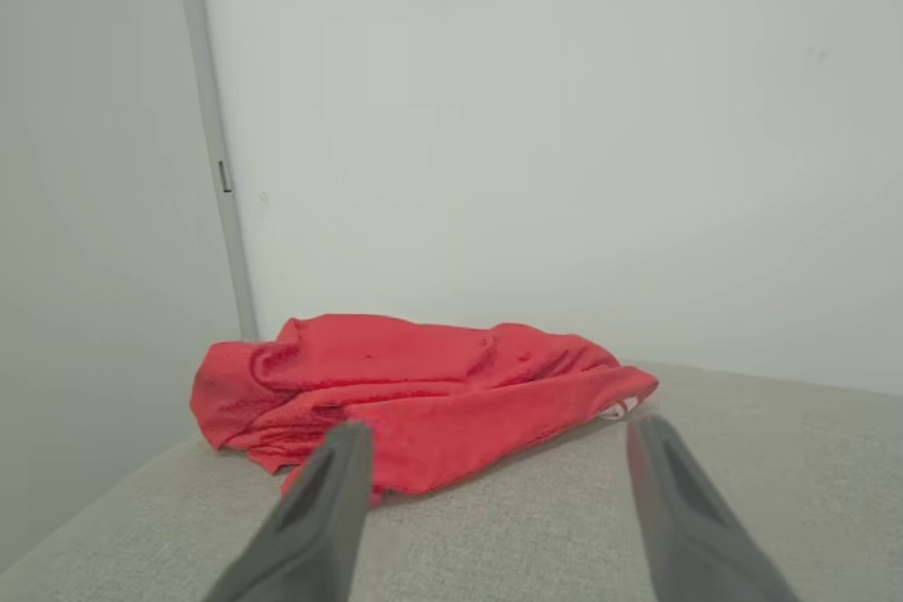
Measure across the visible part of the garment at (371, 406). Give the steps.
Actual span ≈ 24.3 cm
Opposite edges: (191, 396), (588, 419)
Span in pixels = √((588 − 191)² + (419 − 396)²) = 398 px
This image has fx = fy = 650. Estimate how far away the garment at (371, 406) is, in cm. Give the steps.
Depth = focal length × actual span / span in pixels = 650 × 24.3 / 398 = 39.7 cm
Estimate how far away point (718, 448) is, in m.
0.41
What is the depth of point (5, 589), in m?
0.31
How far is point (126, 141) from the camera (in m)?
0.64
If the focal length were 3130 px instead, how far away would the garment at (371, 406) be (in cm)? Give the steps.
Depth = focal length × actual span / span in pixels = 3130 × 24.3 / 398 = 191.1 cm
